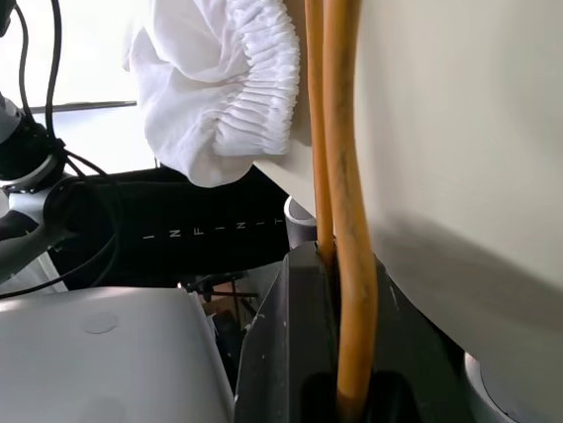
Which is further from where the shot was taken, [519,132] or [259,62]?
[259,62]

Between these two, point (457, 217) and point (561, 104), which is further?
point (457, 217)

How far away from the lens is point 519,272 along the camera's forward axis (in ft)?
0.24

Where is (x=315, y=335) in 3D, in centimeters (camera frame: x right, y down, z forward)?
(0.5, 2.0, 6.2)

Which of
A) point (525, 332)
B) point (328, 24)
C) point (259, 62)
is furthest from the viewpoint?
point (259, 62)

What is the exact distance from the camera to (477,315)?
3.44 inches

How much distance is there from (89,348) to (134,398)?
0.05 m

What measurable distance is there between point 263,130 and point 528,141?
93 mm

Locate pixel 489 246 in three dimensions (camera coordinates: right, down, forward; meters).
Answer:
(0.043, 0.007, 0.079)

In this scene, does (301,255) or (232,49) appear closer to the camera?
(301,255)

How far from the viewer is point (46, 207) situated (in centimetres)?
38.3

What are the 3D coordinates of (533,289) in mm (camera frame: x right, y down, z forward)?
(48, 15, 73)

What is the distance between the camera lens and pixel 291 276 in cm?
7.4

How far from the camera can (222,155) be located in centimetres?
16.4

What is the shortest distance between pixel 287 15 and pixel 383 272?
0.294 ft

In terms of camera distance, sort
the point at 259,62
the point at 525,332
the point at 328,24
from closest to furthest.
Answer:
the point at 328,24
the point at 525,332
the point at 259,62

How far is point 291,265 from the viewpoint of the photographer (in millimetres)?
77

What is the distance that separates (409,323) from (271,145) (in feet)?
0.32

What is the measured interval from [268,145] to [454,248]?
0.08 m

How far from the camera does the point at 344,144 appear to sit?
0.191ft

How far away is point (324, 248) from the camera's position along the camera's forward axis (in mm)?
83

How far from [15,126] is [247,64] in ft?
1.00

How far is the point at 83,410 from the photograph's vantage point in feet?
0.69
